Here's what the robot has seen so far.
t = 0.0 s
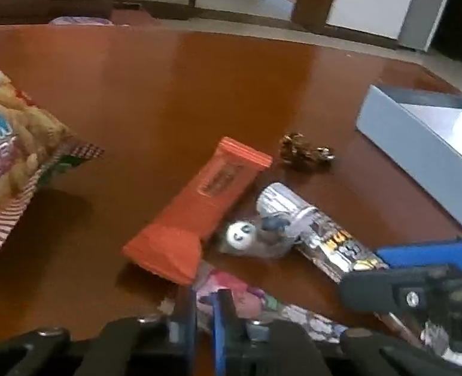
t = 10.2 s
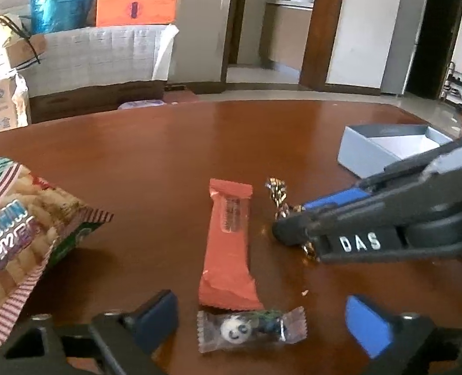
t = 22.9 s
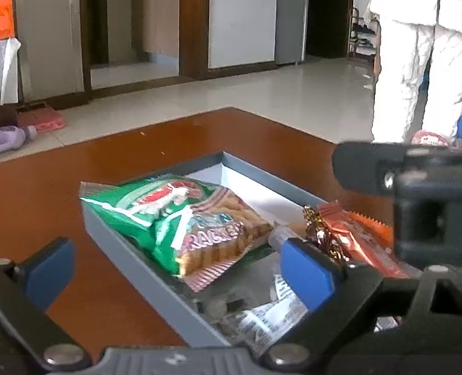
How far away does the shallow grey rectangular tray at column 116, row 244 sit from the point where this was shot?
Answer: Around 271 millimetres
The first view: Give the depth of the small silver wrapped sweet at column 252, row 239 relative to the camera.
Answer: Around 208 millimetres
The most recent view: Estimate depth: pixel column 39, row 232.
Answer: Around 340 millimetres
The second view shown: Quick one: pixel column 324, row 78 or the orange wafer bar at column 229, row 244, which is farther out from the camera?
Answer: Pixel column 324, row 78
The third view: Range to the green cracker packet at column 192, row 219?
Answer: Around 242 millimetres
